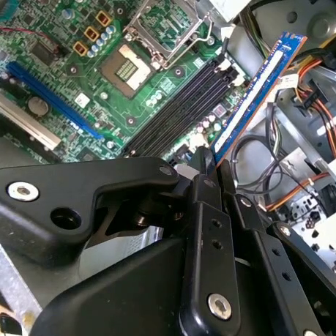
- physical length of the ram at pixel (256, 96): 7 cm
